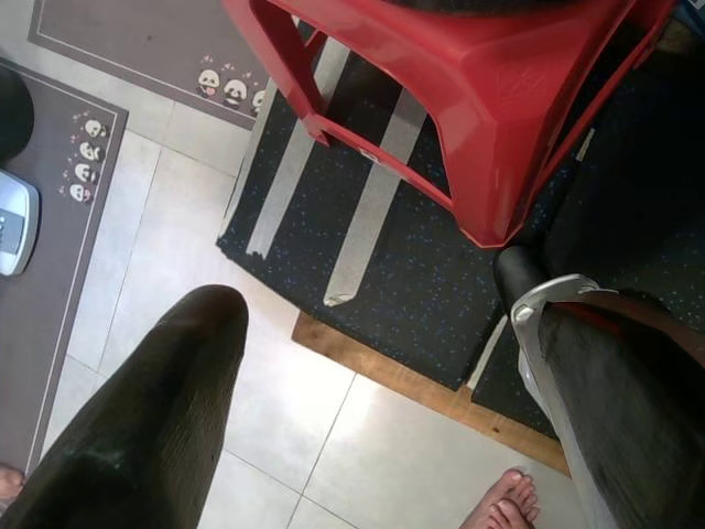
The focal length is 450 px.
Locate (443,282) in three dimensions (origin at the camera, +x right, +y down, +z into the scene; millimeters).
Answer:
(121, 33, 630)

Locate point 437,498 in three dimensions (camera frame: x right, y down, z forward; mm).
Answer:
(138, 411, 762)

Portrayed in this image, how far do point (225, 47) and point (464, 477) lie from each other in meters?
0.83

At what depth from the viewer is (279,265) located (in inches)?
27.10

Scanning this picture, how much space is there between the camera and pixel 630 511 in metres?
0.07

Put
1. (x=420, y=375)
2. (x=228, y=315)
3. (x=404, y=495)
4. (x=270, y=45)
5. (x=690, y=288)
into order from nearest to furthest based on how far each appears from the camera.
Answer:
(x=228, y=315) < (x=270, y=45) < (x=690, y=288) < (x=420, y=375) < (x=404, y=495)

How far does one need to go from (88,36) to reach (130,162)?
24.2cm

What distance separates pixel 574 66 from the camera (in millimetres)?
211

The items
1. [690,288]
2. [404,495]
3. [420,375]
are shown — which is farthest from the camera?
[404,495]

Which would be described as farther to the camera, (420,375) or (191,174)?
(191,174)

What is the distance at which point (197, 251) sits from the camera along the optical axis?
84.5 cm

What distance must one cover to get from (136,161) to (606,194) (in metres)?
0.80

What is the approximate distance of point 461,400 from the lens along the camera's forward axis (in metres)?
0.67

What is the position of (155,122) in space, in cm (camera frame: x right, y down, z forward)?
(-37.5, -25.4, 83.1)

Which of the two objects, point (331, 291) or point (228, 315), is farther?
point (331, 291)

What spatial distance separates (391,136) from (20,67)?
2.614 feet

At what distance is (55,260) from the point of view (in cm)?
93.9

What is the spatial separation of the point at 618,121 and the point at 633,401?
0.60 metres

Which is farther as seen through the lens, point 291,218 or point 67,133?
point 67,133

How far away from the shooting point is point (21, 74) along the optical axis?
0.90 m

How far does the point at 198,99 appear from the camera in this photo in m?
0.80

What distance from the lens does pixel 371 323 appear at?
66.3 centimetres

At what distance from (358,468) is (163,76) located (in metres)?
0.79
